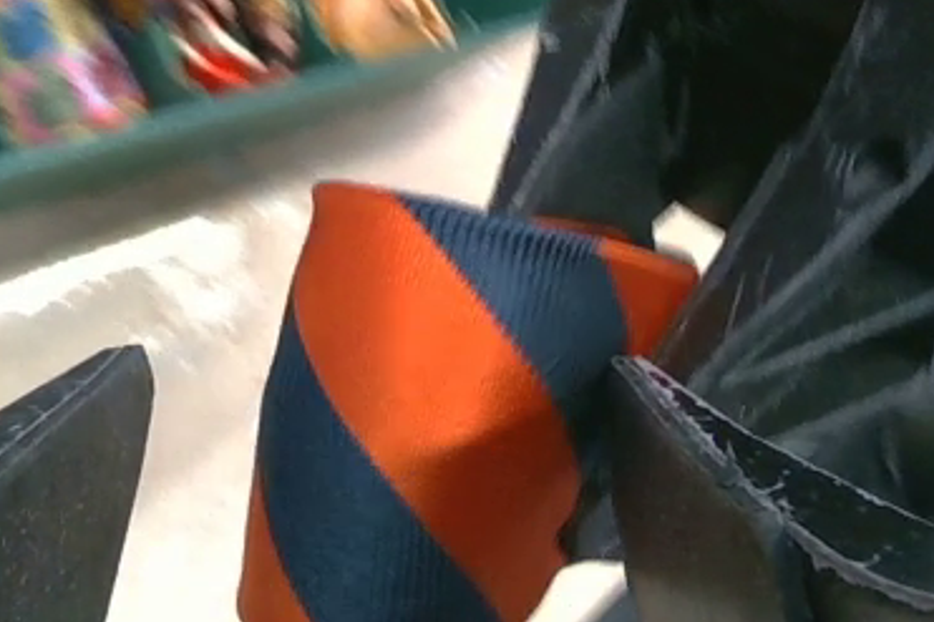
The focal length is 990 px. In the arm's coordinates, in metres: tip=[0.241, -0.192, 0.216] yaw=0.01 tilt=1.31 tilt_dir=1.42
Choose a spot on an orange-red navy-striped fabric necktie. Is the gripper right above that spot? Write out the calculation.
Orange-red navy-striped fabric necktie: at (451, 331)
Going straight down, the gripper lands at: (372, 374)
Gap right in the image: about -0.004 m
Gap up in the image: about -0.002 m
Image right, in the arm's axes = (cos(yaw), sin(yaw)) = (cos(0.01), sin(0.01)) = (1.000, 0.010)
Image up, in the arm's axes = (-sin(yaw), cos(yaw)) = (-0.010, 1.000)
Move = gap right * image right + gap up * image up = -0.004 * (1.000, 0.010) + (-0.002) * (-0.010, 1.000) = (-0.004, -0.002) m
Target = tip + move = (0.241, -0.192) + (-0.004, -0.002) = (0.237, -0.194) m
Length of the move = sqrt((-0.004)^2 + (-0.002)^2) = 0.004 m
Lined up (within 0.02 m)? 0.004 < 0.02, so yes
